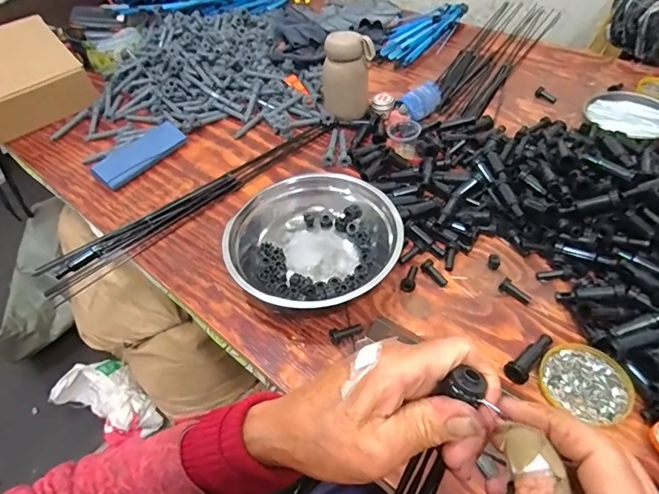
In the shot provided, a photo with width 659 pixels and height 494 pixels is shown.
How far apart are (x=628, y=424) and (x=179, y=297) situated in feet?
1.719

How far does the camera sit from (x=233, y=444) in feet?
0.829

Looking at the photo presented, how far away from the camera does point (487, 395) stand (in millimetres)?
234

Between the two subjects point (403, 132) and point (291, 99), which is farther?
point (291, 99)

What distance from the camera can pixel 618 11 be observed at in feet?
3.355

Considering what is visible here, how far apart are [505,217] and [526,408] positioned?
0.433 metres

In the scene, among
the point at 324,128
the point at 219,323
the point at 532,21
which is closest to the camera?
the point at 219,323

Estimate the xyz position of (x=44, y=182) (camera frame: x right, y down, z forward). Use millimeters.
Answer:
(-529, -119, 788)

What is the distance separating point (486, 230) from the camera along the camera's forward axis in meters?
0.599

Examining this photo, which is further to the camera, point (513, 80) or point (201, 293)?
point (513, 80)

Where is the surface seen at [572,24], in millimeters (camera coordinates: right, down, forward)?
(867, -799, 1579)

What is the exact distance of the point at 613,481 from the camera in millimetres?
186

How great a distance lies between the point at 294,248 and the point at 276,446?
384 mm

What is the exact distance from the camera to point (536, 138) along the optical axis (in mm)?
721

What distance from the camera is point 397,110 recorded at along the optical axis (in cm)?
78.3

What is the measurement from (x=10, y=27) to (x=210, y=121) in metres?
0.639

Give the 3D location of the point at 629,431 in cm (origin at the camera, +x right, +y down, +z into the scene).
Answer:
(29.2, 18.0, 44.0)

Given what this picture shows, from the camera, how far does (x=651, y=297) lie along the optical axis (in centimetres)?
49.5

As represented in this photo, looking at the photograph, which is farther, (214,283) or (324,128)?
(324,128)

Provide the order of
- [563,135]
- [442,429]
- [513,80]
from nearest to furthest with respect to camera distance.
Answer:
[442,429]
[563,135]
[513,80]

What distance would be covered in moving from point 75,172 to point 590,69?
3.313 ft

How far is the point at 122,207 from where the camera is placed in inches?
27.42

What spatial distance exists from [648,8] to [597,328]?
87.0 cm
